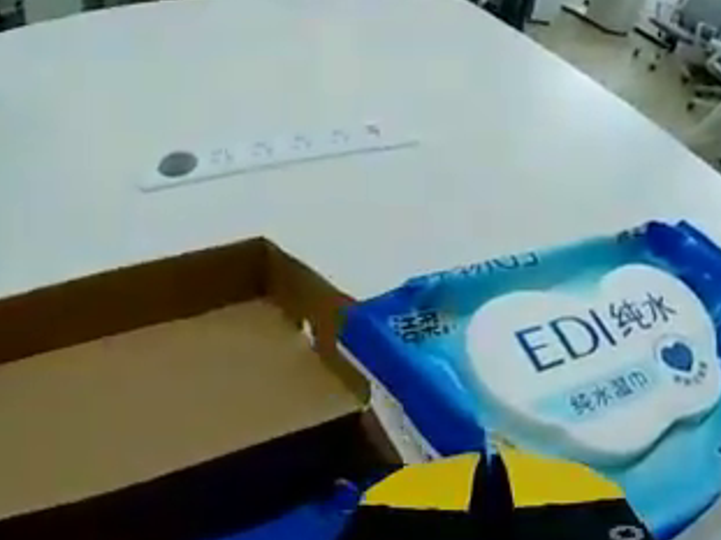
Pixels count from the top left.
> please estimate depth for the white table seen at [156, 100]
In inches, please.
20.9
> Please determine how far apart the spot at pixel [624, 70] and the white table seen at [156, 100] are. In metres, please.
3.713
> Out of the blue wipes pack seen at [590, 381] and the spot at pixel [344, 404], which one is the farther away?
spot at pixel [344, 404]
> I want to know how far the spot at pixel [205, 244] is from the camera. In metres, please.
0.380
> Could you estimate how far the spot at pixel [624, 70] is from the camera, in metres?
3.162
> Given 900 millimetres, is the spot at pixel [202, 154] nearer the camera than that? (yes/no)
Yes
